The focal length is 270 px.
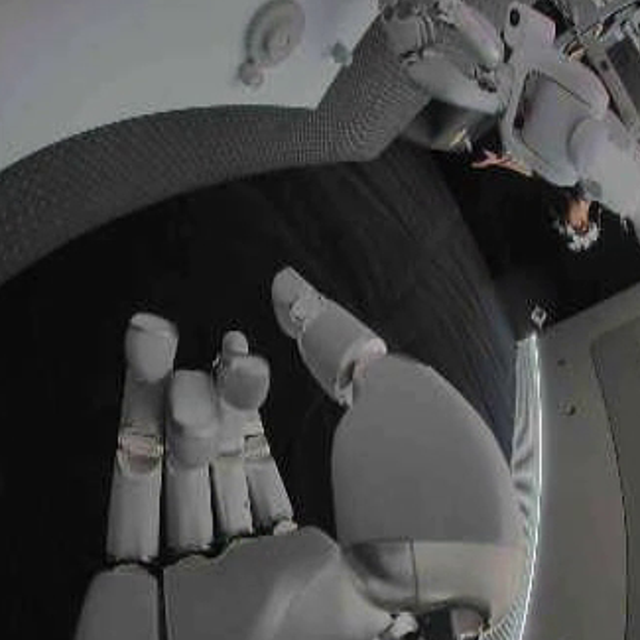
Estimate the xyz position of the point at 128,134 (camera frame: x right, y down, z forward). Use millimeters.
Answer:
(-165, -143, 185)

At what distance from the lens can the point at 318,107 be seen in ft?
1.241

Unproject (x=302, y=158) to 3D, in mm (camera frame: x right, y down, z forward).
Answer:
(-30, -250, 486)

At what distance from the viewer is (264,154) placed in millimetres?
391

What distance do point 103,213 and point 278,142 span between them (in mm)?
266

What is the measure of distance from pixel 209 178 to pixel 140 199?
0.102 metres

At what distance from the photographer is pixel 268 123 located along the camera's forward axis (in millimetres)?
333

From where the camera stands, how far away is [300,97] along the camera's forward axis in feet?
1.072

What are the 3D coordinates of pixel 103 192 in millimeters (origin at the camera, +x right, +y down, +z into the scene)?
(-210, -113, 203)

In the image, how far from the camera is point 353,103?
432mm

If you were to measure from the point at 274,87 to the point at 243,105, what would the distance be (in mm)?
42

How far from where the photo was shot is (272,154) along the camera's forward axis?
0.405 meters

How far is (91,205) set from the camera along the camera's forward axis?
0.200 metres

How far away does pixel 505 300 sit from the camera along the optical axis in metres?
2.703

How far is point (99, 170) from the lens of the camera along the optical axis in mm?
183
